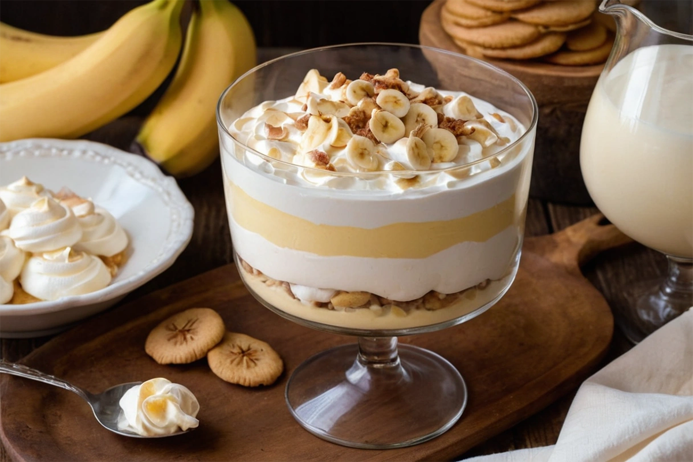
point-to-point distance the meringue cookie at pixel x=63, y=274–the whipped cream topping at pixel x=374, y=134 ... 10.2 in
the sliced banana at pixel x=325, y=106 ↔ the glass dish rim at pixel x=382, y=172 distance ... 3.2 in
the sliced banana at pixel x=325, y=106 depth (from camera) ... 27.1 in
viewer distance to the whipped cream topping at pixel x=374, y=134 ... 26.1 in
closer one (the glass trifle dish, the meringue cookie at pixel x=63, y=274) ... the glass trifle dish
